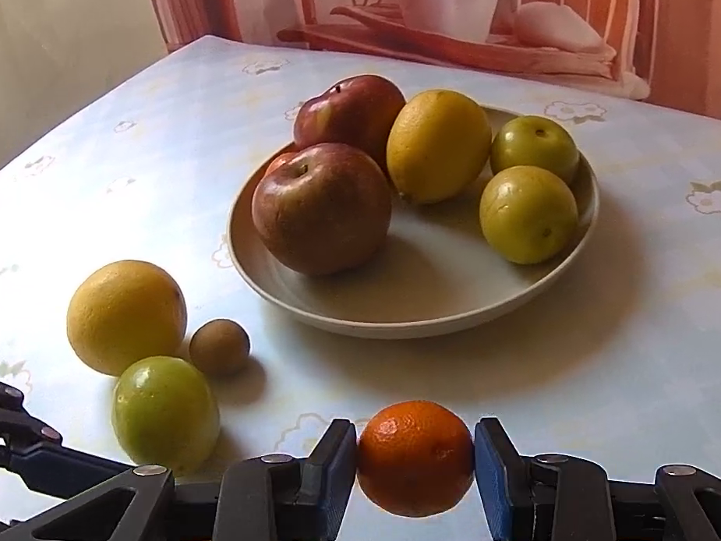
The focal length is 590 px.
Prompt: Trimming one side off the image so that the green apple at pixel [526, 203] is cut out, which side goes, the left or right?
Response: right

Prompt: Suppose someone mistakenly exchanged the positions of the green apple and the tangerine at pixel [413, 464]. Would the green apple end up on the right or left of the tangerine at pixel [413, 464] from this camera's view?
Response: left

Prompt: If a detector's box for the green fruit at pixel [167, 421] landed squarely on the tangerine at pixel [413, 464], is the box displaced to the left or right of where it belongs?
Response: right

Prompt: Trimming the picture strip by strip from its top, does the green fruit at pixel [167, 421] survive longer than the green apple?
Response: yes

